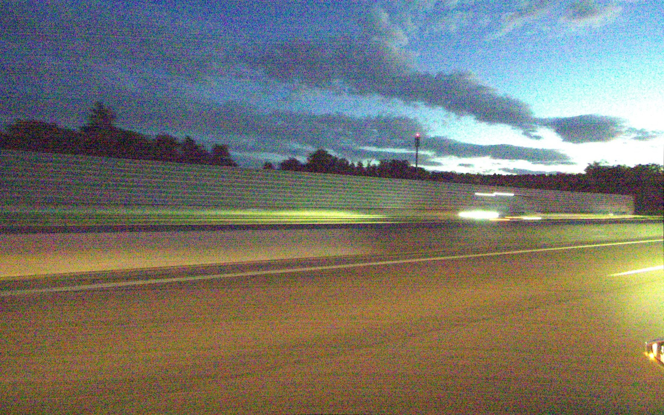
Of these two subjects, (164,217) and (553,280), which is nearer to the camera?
(553,280)

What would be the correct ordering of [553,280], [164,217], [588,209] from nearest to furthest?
[553,280], [164,217], [588,209]

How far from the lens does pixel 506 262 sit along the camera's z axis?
995 centimetres

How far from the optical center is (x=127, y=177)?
23933mm

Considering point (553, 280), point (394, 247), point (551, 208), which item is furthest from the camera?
point (551, 208)

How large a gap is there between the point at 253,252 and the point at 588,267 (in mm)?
9063

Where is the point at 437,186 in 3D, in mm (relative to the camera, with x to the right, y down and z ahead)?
(11881, -2538, 39164)

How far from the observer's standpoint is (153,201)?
2473 centimetres

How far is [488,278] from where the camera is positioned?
761 centimetres

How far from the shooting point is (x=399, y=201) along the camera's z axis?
36.3m

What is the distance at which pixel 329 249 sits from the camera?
32.5 feet

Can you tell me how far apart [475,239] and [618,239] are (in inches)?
455

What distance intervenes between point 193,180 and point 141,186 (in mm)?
3503

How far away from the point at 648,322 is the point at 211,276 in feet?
24.3

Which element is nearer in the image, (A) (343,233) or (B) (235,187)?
(A) (343,233)

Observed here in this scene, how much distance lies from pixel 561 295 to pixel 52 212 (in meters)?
27.2

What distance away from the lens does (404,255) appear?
36.0ft

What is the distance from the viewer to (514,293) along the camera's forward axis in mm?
6267

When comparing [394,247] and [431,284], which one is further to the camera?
[394,247]

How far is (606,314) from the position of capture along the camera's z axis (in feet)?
16.6

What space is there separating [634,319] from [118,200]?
27.0 metres

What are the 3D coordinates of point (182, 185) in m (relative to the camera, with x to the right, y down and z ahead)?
(-11.44, -1.78, 25.67)

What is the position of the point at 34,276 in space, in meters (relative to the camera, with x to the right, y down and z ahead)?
(-5.80, 1.24, 6.59)
